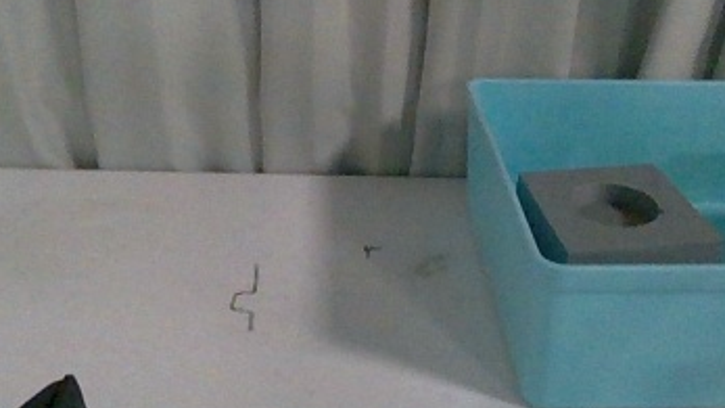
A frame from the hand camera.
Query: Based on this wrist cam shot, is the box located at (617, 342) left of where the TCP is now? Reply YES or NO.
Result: NO
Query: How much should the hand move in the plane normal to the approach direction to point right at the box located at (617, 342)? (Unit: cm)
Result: right by 13.9 and down by 20.3
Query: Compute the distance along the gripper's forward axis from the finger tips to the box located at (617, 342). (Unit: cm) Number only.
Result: 26.1
